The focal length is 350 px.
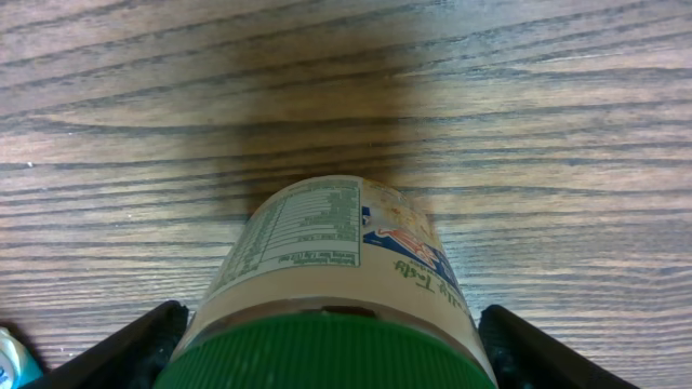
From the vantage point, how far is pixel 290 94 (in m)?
0.101

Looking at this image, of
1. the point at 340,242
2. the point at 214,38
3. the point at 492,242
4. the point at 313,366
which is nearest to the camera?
the point at 313,366

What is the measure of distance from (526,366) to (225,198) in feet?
0.310

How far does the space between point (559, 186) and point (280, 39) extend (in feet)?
0.312

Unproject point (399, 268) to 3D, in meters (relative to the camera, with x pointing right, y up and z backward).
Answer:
(0.012, -0.015, -0.072)

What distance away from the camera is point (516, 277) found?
124 millimetres

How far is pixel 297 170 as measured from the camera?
0.110 metres

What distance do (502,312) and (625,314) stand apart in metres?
0.080

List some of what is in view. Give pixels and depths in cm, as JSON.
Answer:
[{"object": "jar", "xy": [336, 254], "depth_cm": 7.2}, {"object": "green lid", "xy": [323, 351], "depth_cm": 5.3}]

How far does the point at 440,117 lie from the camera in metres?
0.102

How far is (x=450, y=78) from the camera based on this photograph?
0.098m

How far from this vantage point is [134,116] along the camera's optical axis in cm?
10.5

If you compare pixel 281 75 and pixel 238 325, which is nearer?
pixel 238 325

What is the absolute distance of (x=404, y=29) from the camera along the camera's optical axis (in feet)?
0.307

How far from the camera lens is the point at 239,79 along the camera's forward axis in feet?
0.327

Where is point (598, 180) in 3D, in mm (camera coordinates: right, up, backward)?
(80, 4, -109)

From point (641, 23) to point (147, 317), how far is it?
14.4cm

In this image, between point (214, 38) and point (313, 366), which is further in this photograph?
point (214, 38)
